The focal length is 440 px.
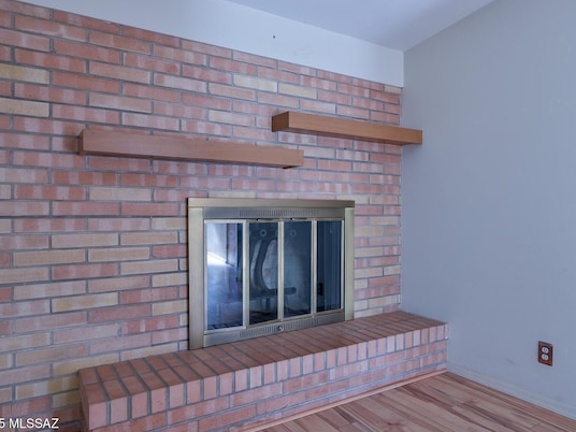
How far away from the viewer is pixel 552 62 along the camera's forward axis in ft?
7.00

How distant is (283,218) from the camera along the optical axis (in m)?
2.54

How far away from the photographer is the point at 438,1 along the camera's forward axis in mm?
2390

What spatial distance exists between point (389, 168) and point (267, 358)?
156cm

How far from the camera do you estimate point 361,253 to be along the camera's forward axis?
9.36ft

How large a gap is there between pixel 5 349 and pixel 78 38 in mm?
1367

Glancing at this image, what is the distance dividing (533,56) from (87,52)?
2.18 m

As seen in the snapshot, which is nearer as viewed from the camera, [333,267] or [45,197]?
[45,197]

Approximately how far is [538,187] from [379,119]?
112 centimetres

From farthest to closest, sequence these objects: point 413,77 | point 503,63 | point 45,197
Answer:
point 413,77 → point 503,63 → point 45,197

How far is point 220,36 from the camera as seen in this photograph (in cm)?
233

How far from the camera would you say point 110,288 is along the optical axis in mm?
2071

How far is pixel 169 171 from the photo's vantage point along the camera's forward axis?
2.20m

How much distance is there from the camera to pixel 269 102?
2.51 meters

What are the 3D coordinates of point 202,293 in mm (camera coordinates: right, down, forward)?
(-436, 399, 2277)

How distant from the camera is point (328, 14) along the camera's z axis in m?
2.50

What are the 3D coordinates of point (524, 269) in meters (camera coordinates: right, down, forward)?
(1.25, 0.28, 2.26)

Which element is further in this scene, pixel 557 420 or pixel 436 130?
pixel 436 130

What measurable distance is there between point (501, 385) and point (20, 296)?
7.94 feet

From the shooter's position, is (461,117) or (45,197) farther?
(461,117)

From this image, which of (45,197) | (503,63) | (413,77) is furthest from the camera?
(413,77)

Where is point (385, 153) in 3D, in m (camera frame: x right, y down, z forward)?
(0.66, -0.43, 2.97)

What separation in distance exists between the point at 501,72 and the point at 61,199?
232 centimetres
